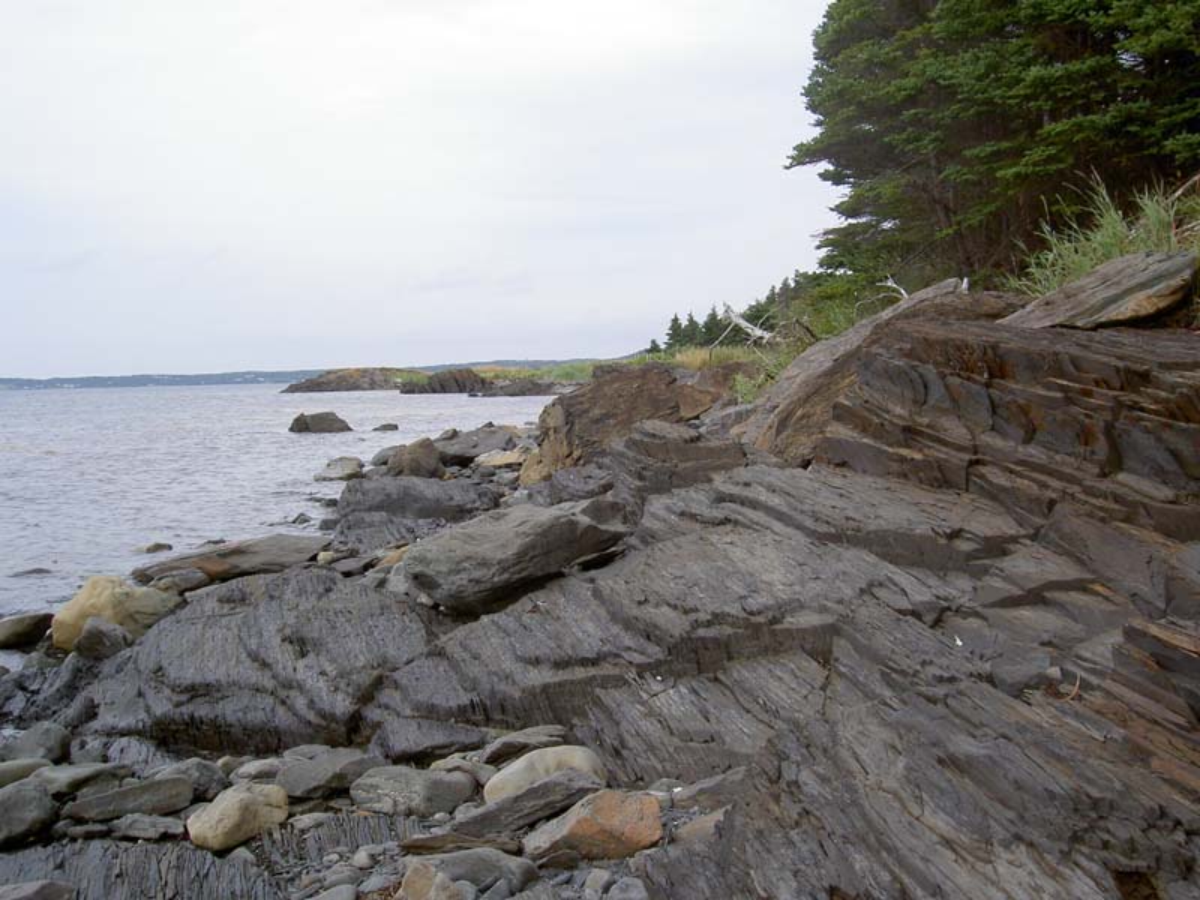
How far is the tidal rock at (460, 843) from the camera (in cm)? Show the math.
Edge pixels: (399, 843), (520, 843)
True size ≈ 40.7 cm
Apparent size = 520 - 399 = 121 px
Focal length ≈ 1350 px
Distance from the camera = focal length × true size / apparent size = 1350 × 40.7 / 121 = 454.1 cm
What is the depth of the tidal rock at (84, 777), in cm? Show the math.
Edge pixels: (30, 779), (126, 767)
True size ≈ 35.1 cm
Apparent size = √((126 - 30)² + (779 - 767)²) = 97 px
Distance from the camera = focal length × true size / apparent size = 1350 × 35.1 / 97 = 488.5 cm
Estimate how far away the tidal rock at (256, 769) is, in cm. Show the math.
Edge pixels: (229, 775), (280, 768)
True size ≈ 21.0 cm
Apparent size = √((280 - 229)² + (775 - 768)²) = 51 px
Distance from the camera = focal length × true size / apparent size = 1350 × 21.0 / 51 = 555.9 cm
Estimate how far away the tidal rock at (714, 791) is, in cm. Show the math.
Edge pixels: (672, 802), (746, 776)
True size ≈ 27.9 cm
Apparent size = √((746 - 672)² + (802 - 776)²) = 78 px
Distance from the camera = focal length × true size / apparent size = 1350 × 27.9 / 78 = 482.9 cm
